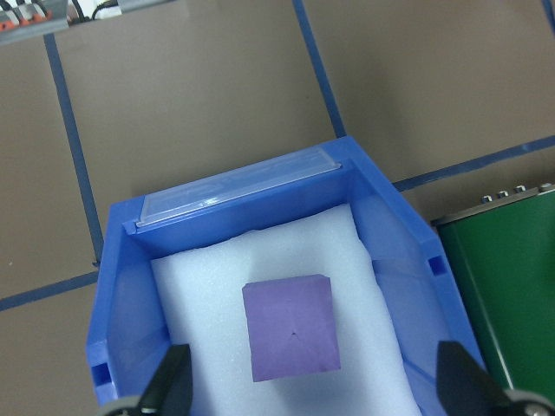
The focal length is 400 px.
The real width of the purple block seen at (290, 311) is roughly 2 in.
